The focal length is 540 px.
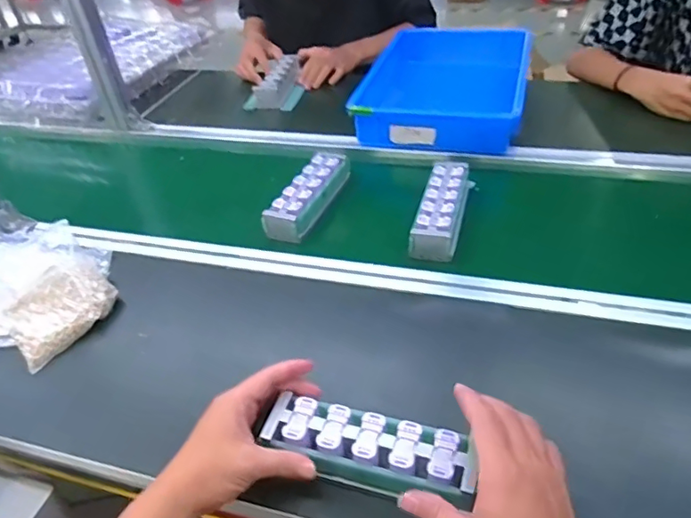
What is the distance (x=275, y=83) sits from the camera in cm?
120.2

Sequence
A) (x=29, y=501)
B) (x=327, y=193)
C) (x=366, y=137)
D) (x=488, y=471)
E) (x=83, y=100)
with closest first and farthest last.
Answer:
(x=488, y=471) < (x=29, y=501) < (x=327, y=193) < (x=366, y=137) < (x=83, y=100)

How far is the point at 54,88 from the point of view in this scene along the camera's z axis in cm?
111.2

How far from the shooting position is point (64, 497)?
61.2cm

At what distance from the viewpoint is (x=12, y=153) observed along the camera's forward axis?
1240 millimetres

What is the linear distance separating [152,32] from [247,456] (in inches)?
52.15

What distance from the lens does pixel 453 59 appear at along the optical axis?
1.21m

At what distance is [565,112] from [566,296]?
2.199 feet

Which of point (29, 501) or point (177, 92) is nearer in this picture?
point (29, 501)

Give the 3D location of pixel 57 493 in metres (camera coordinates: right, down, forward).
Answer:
(-0.325, 0.264, 0.608)

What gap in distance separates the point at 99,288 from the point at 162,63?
31.53 inches

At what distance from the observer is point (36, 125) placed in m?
1.21

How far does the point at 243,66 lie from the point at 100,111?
34.3 centimetres

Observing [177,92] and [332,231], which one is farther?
[177,92]

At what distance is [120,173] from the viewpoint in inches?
46.66

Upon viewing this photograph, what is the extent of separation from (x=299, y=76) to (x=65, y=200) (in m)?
0.59

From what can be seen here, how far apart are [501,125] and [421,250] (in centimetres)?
31.9

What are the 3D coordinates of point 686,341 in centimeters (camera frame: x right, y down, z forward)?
(37.6, 9.1, 59.6)

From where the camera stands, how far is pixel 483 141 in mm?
932

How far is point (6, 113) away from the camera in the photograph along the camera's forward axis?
120.1 centimetres

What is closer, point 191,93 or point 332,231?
point 332,231

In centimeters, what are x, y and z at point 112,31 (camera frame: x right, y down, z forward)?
(-65.4, -63.9, 151.5)

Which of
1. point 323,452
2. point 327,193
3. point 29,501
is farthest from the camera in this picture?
point 327,193
